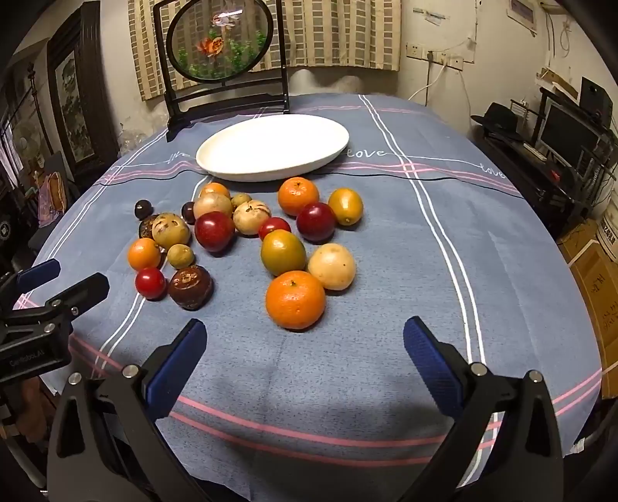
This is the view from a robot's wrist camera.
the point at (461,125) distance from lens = 100.7 centimeters
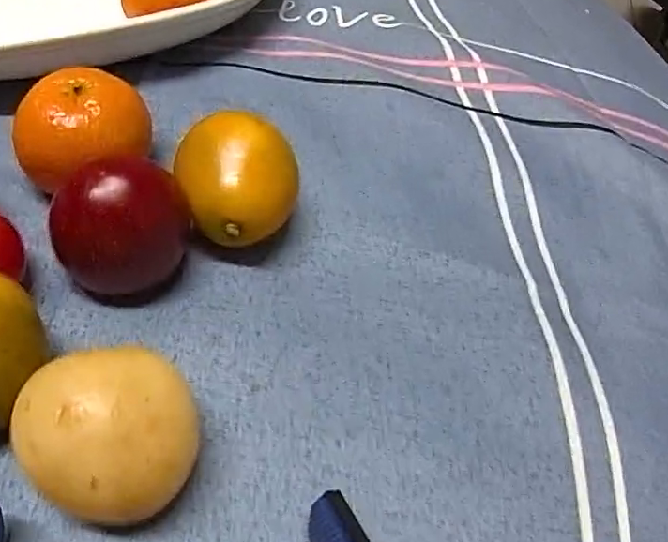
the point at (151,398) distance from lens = 9.9 centimeters
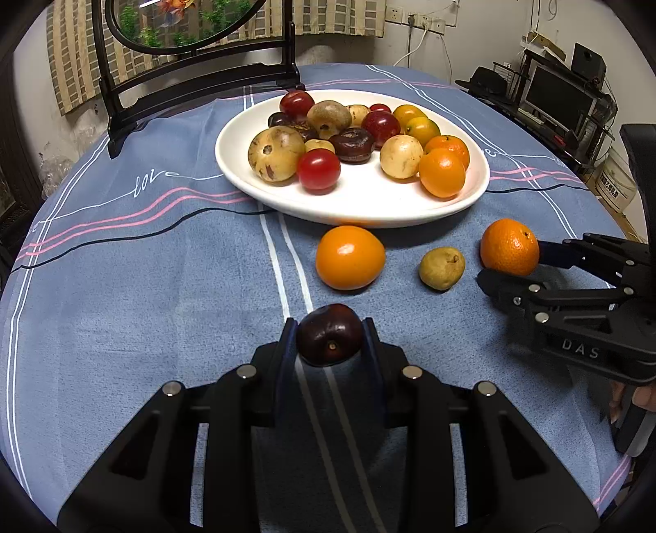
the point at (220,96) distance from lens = 37.2 centimeters
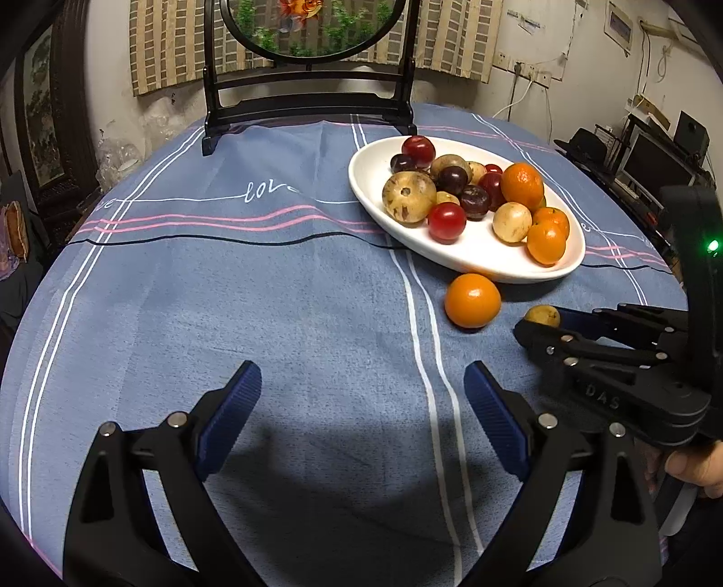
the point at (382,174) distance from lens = 28.2 centimeters
